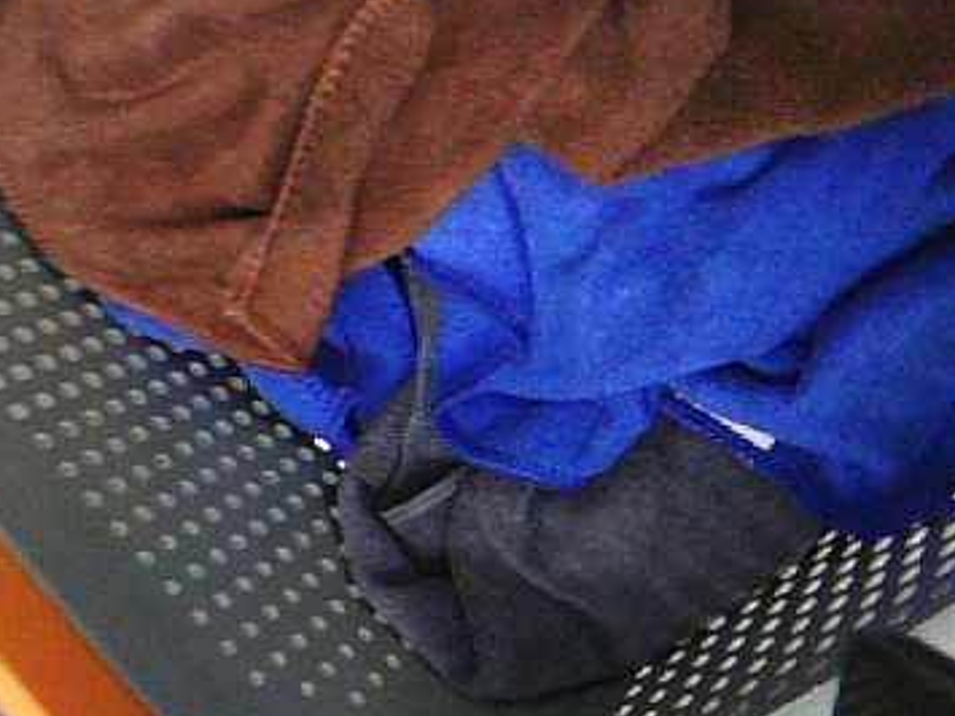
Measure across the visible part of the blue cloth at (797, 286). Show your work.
Real span ~ 9.3 cm
Endpoints: (776, 144), (832, 522)
Apparent span = sqrt((832 - 776)**2 + (522 - 144)**2) = 382 px
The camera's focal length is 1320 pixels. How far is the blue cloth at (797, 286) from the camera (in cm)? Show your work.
Depth = focal length * real span / apparent span = 1320 * 9.3 / 382 = 32.1 cm
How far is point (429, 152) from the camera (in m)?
0.318
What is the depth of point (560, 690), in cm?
35.9
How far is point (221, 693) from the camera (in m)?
0.317
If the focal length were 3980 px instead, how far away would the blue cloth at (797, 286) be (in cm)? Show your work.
Depth = focal length * real span / apparent span = 3980 * 9.3 / 382 = 96.9 cm
